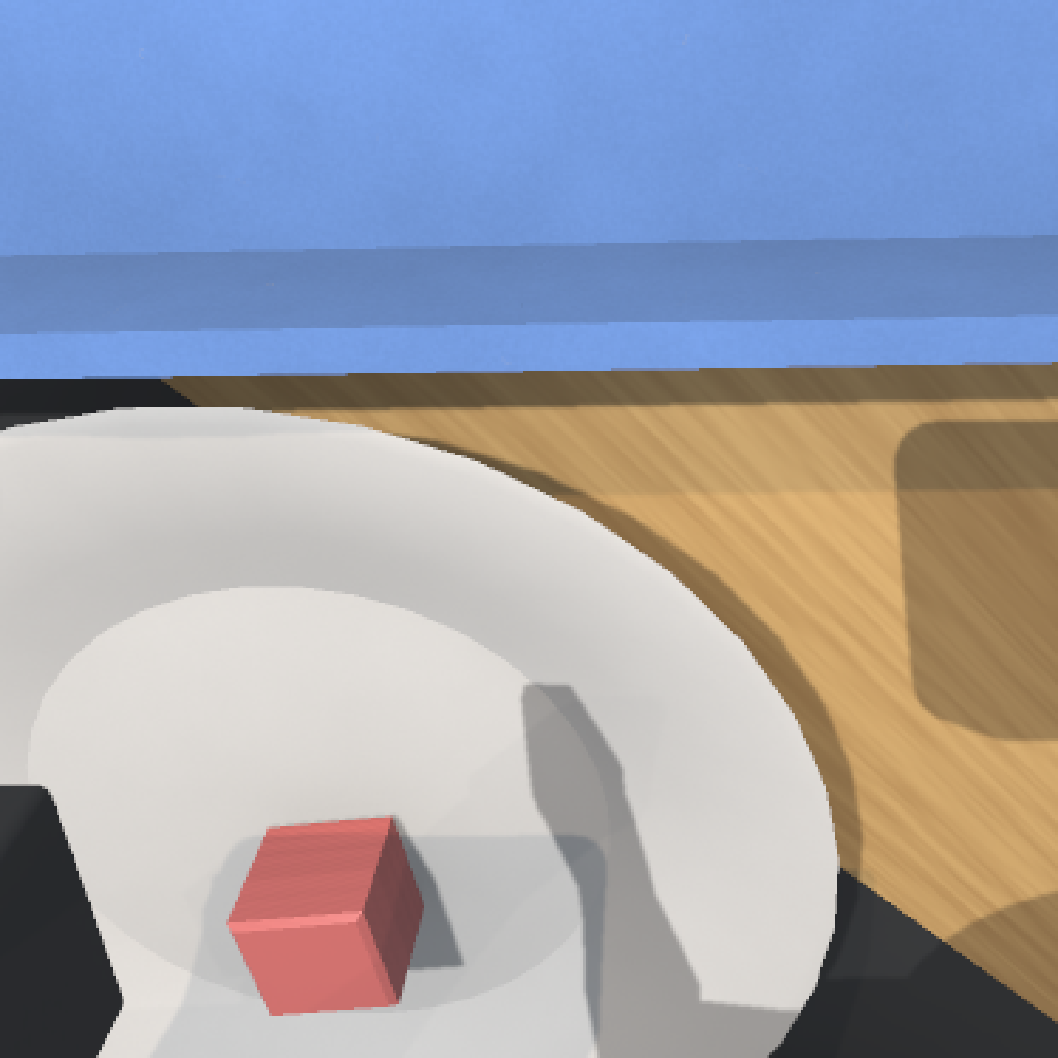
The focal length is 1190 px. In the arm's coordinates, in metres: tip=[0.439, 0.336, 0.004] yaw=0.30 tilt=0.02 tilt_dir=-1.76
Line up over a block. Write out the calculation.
Block: at (329, 917)
Spot straight below the gripper: (708, 381)
Offset right in the image ≈ -0.067 m
Offset up in the image ≈ -0.089 m
Image right, in the arm's axes = (cos(yaw), sin(yaw)) = (cos(0.30), sin(0.30)) = (0.955, 0.296)
Image up, in the arm's axes = (-sin(yaw), cos(yaw)) = (-0.296, 0.955)
Move = offset right × image right + offset up × image up = -0.067 × (0.955, 0.296) + (-0.089) × (-0.296, 0.955) = (-0.038, -0.105) m
Target = tip + move = (0.439, 0.336) + (-0.038, -0.105) = (0.401, 0.231) m
Length of the move = √((-0.038)² + (-0.105)²) = 0.112 m
Lined up before moving (within 0.02 m)? 0.112 ≥ 0.02, so no
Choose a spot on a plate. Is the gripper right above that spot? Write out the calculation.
Plate: at (301, 691)
Spot straight below the gripper: (708, 381)
Offset right in the image ≈ -0.075 m
Offset up in the image ≈ -0.059 m
Image right, in the arm's axes = (cos(yaw), sin(yaw)) = (cos(0.30), sin(0.30)) = (0.955, 0.296)
Image up, in the arm's axes = (-sin(yaw), cos(yaw)) = (-0.296, 0.955)
Move = offset right × image right + offset up × image up = -0.075 × (0.955, 0.296) + (-0.059) × (-0.296, 0.955) = (-0.054, -0.079) m
Target = tip + move = (0.439, 0.336) + (-0.054, -0.079) = (0.385, 0.257) m
Length of the move = √((-0.054)² + (-0.079)²) = 0.096 m
Lined up (within 0.02 m)? 0.096 ≥ 0.02, so no
